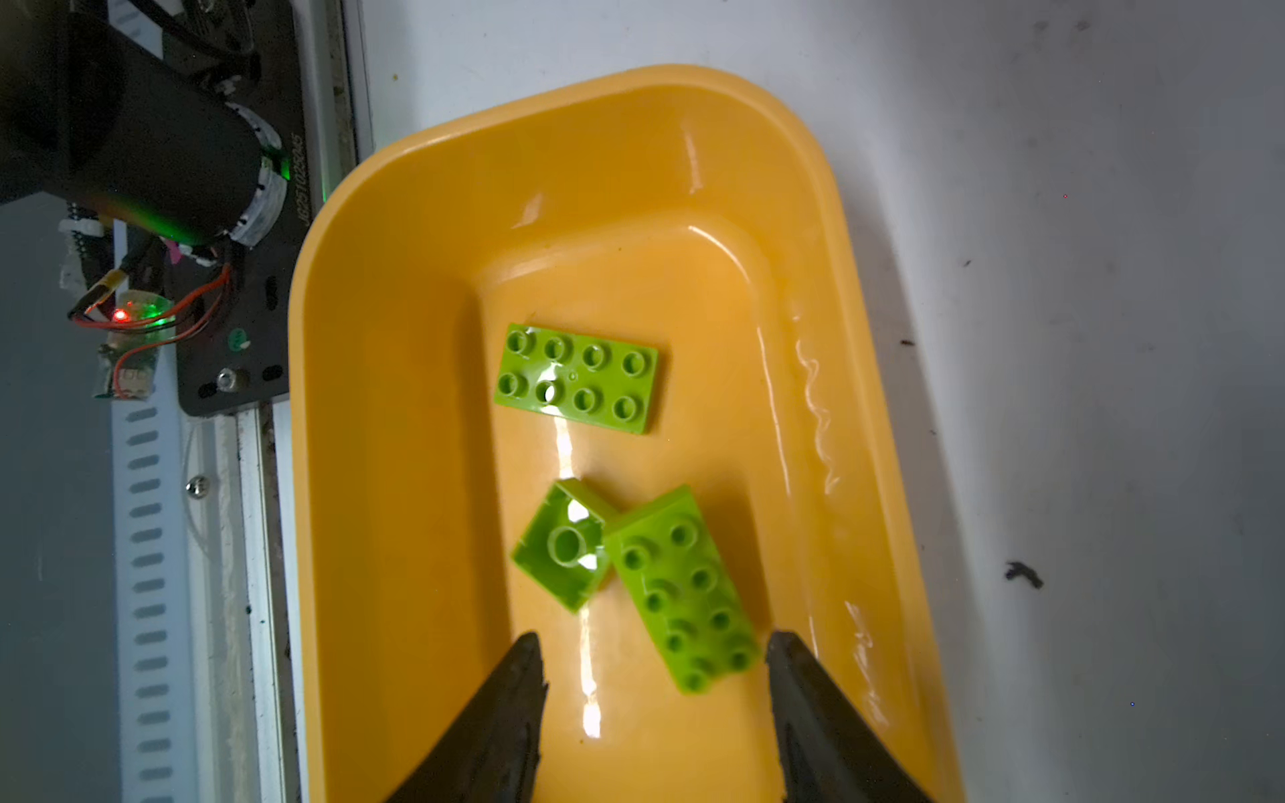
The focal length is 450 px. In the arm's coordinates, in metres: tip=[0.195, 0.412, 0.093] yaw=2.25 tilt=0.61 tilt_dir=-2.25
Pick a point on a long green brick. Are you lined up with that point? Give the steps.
Long green brick: at (681, 591)
Where the gripper would land if lowered straight down: (669, 589)
Gap right in the picture ≈ 0.004 m
Gap up in the picture ≈ -0.001 m
Picture right, in the arm's axes = (cos(yaw), sin(yaw)) = (cos(2.25), sin(2.25)) = (-0.628, 0.778)
Picture up, in the arm's axes = (-sin(yaw), cos(yaw)) = (-0.778, -0.628)
Move = gap right · picture right + gap up · picture up = 0.004 · (-0.628, 0.778) + (-0.001) · (-0.778, -0.628) = (-0.002, 0.004) m
Goal = tip + move = (0.195, 0.412) + (-0.002, 0.004) = (0.193, 0.416) m
Length of the move = √((-0.002)² + 0.004²) = 0.004 m
Lined up (within 0.02 m)? 0.004 < 0.02, so yes
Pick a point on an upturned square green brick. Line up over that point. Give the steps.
Upturned square green brick: at (564, 546)
Where the gripper would land if lowered straight down: (669, 589)
Gap right in the picture ≈ -0.040 m
Gap up in the picture ≈ 0.009 m
Picture right, in the arm's axes = (cos(yaw), sin(yaw)) = (cos(2.25), sin(2.25)) = (-0.628, 0.778)
Picture up, in the arm's axes = (-sin(yaw), cos(yaw)) = (-0.778, -0.628)
Move = gap right · picture right + gap up · picture up = -0.040 · (-0.628, 0.778) + 0.009 · (-0.778, -0.628) = (0.018, -0.037) m
Goal = tip + move = (0.195, 0.412) + (0.018, -0.037) = (0.213, 0.375) m
Length of the move = √(0.018² + (-0.037)²) = 0.041 m
Already lined up (within 0.02 m)? 0.041 ≥ 0.02, so no
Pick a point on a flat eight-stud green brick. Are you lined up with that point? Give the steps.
Flat eight-stud green brick: at (576, 379)
Where the gripper would land if lowered straight down: (669, 589)
Gap right in the picture ≈ -0.038 m
Gap up in the picture ≈ 0.069 m
Picture right, in the arm's axes = (cos(yaw), sin(yaw)) = (cos(2.25), sin(2.25)) = (-0.628, 0.778)
Picture up, in the arm's axes = (-sin(yaw), cos(yaw)) = (-0.778, -0.628)
Move = gap right · picture right + gap up · picture up = -0.038 · (-0.628, 0.778) + 0.069 · (-0.778, -0.628) = (-0.030, -0.073) m
Goal = tip + move = (0.195, 0.412) + (-0.030, -0.073) = (0.165, 0.339) m
Length of the move = √((-0.030)² + (-0.073)²) = 0.079 m
Lined up (within 0.02 m)? 0.079 ≥ 0.02, so no
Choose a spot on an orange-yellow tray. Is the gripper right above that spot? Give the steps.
Orange-yellow tray: at (306, 417)
Where the gripper would land if lowered straight down: (669, 589)
Gap right in the picture ≈ -0.103 m
Gap up in the picture ≈ 0.051 m
Picture right, in the arm's axes = (cos(yaw), sin(yaw)) = (cos(2.25), sin(2.25)) = (-0.628, 0.778)
Picture up, in the arm's axes = (-sin(yaw), cos(yaw)) = (-0.778, -0.628)
Move = gap right · picture right + gap up · picture up = -0.103 · (-0.628, 0.778) + 0.051 · (-0.778, -0.628) = (0.025, -0.112) m
Goal = tip + move = (0.195, 0.412) + (0.025, -0.112) = (0.220, 0.300) m
Length of the move = √(0.025² + (-0.112)²) = 0.115 m
Lined up (within 0.02 m)? 0.115 ≥ 0.02, so no
